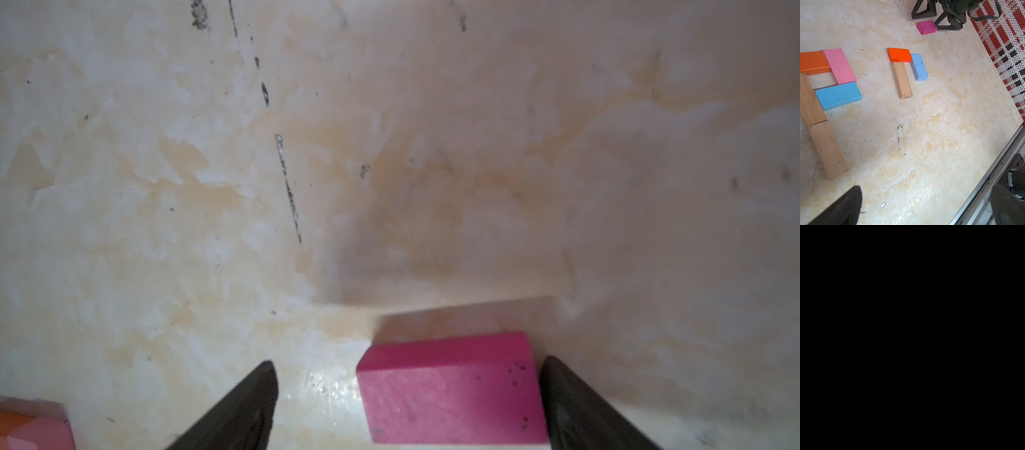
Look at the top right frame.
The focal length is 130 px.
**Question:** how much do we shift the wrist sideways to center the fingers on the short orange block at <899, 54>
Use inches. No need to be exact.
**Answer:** left 2

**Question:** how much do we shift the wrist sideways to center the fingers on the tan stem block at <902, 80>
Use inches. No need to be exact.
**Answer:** left 2

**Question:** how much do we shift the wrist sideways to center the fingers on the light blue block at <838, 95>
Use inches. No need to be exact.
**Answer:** left 5

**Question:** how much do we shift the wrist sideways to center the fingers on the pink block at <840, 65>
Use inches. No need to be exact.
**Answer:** left 6

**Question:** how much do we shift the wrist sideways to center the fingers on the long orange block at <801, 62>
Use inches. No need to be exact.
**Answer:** left 7

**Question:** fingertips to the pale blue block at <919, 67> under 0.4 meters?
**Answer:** Yes

